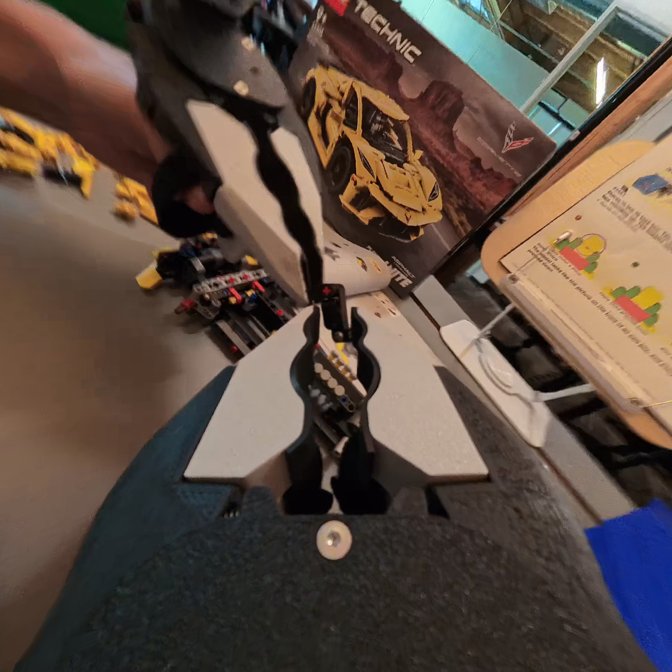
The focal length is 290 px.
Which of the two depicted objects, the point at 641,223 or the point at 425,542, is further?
the point at 641,223

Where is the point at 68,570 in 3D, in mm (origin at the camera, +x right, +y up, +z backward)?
(-114, -100, -124)

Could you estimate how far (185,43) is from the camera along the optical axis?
0.442ft

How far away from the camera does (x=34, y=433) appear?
0.473 feet

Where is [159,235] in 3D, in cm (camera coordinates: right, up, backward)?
(-16.2, 9.2, -27.0)

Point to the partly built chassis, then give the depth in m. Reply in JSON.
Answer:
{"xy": [232, 293], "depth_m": 0.238}

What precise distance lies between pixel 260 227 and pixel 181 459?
0.105 m

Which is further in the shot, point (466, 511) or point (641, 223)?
point (641, 223)

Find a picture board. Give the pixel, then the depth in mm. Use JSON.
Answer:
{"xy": [592, 293], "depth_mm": 359}

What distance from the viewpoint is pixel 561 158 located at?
3.994 feet

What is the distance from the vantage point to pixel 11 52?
0.520 ft

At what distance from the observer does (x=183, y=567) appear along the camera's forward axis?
4.6cm

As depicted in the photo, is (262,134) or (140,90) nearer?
(140,90)

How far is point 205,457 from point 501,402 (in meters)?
0.479

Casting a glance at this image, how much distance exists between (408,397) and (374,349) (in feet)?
0.081

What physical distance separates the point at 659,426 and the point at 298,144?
464 mm

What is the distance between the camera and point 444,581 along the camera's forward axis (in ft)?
0.144

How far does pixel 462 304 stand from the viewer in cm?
282.4

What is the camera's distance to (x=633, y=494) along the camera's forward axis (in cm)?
203.5
